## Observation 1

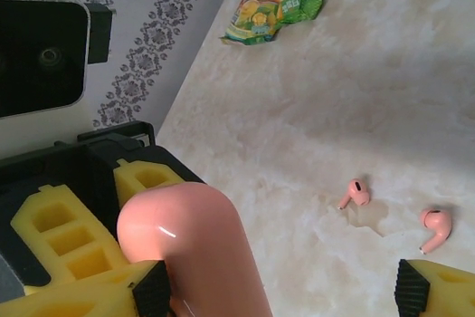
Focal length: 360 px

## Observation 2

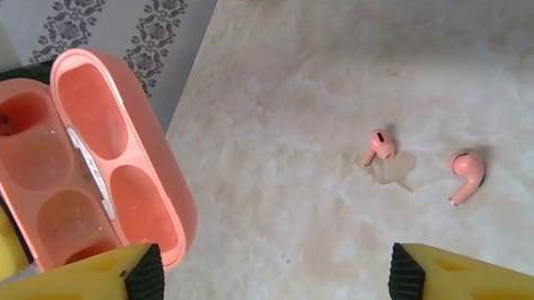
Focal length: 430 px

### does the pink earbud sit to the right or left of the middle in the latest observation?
Right

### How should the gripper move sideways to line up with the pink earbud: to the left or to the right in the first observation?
Right

